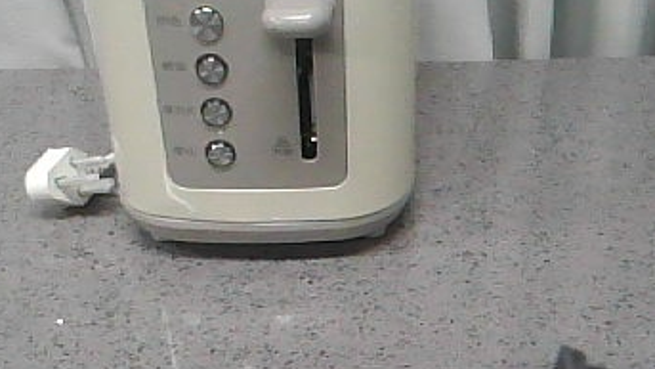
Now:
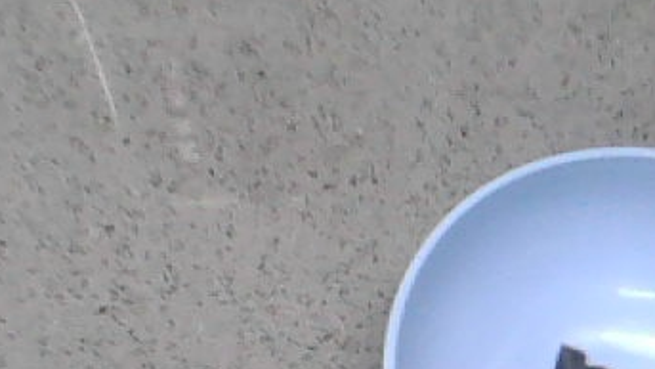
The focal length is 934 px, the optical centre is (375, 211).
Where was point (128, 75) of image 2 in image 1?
[213, 355]
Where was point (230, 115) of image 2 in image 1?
out of view
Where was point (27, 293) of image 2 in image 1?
out of view
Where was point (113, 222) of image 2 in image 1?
out of view
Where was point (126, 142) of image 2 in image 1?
out of view
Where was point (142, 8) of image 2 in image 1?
[225, 305]
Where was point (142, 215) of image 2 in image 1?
out of view
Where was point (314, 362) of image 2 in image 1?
out of view
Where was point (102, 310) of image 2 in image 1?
out of view
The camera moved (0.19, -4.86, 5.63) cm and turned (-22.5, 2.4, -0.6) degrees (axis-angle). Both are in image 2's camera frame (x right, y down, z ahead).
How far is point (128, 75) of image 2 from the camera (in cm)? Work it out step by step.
In image 1: (213, 355)
Lens distortion: small
With the camera's turn undone = (213, 355) rotated by (22.5, -2.4, 0.6) degrees = (169, -20)
Shift in y = -20 - 75 = -95 px
Pixels from centre = -20 - 211 = -231 px
Depth = (focal length * move down - pixels from centre * move ahead) / shift = (934 * (-4.86) - (-231) * 5.63) / (-95) = (-4539.24 - (-1300.53)) / (-95) = -3238.71 / (-95) = 34.1 cm
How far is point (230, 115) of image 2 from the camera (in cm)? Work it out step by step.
In image 1: out of view, so can't triangulate
Estimated depth ~ 32.5 cm
